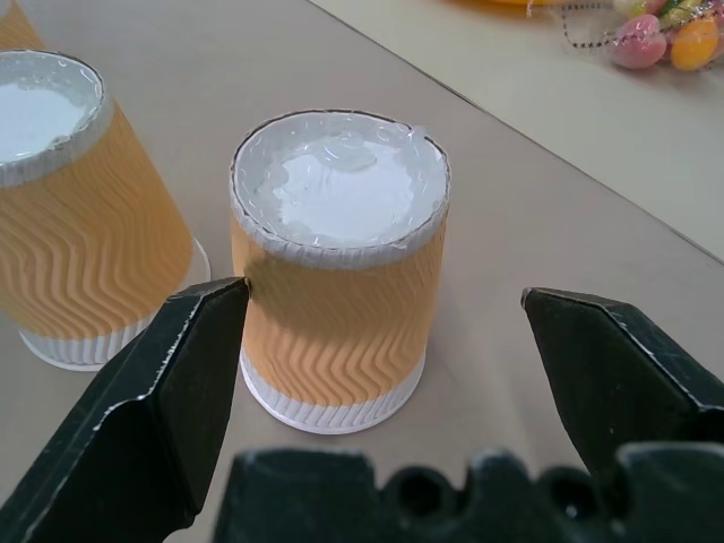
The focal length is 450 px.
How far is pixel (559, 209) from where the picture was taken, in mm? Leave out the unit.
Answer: 227
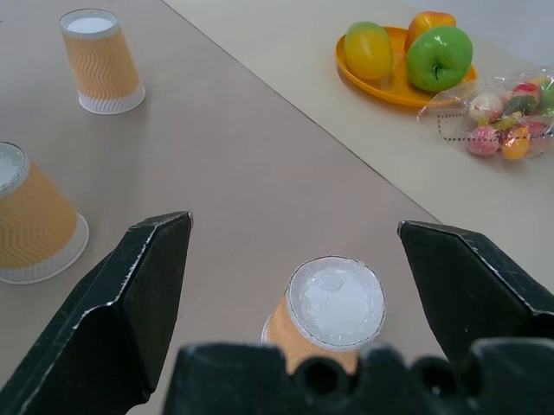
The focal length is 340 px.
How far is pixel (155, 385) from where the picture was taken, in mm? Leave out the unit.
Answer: 69
